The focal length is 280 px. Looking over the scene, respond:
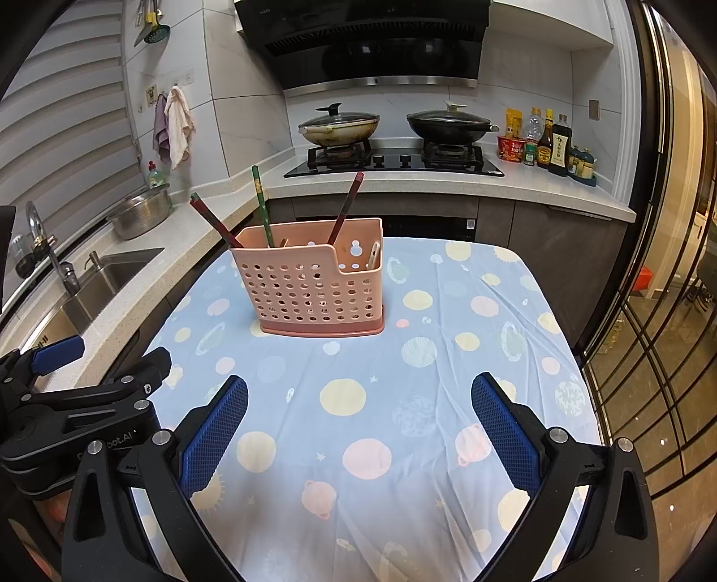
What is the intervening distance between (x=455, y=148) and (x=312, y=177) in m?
0.54

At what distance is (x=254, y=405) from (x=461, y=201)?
747mm

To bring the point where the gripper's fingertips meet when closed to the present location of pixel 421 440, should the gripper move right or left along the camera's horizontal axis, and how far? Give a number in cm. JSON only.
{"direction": "right", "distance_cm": 6.2}

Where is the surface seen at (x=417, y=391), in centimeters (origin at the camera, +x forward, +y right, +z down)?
(30.2, 6.5, 10.4)

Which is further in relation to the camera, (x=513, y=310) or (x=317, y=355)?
(x=513, y=310)

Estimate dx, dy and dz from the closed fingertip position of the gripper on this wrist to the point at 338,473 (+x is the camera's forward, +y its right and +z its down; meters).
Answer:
(0.106, -0.022, 0.134)

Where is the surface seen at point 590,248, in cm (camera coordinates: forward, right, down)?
(72.2, 81.7, -18.7)

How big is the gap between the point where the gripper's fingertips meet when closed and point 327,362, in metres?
0.23

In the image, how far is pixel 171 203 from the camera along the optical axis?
873 millimetres

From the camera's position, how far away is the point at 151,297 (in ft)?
1.39

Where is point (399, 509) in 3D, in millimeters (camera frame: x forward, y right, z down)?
(202, 36, 192)

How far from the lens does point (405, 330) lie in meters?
0.38

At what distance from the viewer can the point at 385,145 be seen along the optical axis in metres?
1.16

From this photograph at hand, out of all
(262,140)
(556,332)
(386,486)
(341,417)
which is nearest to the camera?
(386,486)

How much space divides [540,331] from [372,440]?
28.5cm

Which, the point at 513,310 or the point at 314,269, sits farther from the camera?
the point at 513,310

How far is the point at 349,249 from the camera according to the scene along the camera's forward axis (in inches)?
14.18

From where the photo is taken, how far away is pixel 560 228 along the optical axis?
2.339 ft

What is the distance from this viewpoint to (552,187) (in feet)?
2.25

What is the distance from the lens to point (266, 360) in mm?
354

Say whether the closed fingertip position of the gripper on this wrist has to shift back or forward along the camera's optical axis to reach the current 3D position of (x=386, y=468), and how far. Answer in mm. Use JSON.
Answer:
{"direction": "forward", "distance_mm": 107}

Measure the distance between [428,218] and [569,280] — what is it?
0.60 metres

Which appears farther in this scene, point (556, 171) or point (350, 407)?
point (556, 171)

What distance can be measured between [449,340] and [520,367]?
4.08 inches

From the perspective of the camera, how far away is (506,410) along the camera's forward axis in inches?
2.94

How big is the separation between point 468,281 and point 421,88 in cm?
105.8

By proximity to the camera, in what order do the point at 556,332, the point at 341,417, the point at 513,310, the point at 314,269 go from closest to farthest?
the point at 341,417 < the point at 314,269 < the point at 556,332 < the point at 513,310
